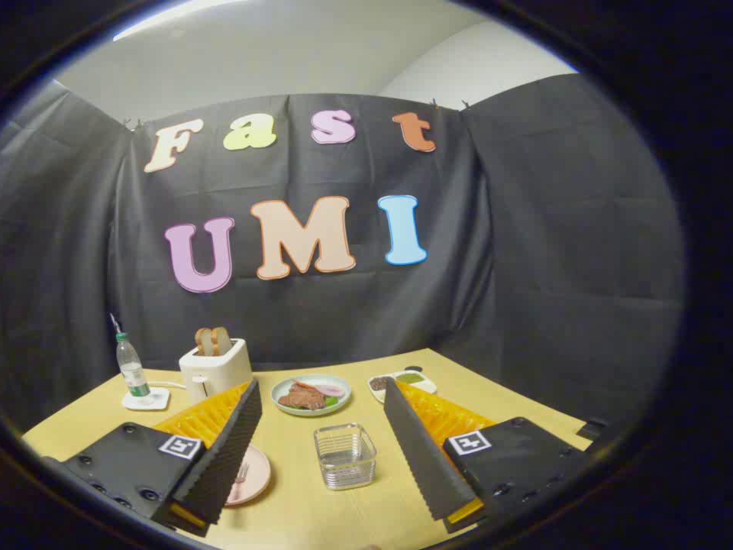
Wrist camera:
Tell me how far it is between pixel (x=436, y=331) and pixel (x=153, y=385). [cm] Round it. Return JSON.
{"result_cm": 105}
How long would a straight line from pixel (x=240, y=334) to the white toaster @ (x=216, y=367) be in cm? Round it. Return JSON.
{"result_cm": 45}
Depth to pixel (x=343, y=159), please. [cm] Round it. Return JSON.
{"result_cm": 92}
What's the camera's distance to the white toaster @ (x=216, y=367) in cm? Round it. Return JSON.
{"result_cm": 41}
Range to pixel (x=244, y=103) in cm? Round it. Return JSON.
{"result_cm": 82}
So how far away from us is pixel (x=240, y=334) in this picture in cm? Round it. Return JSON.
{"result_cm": 83}
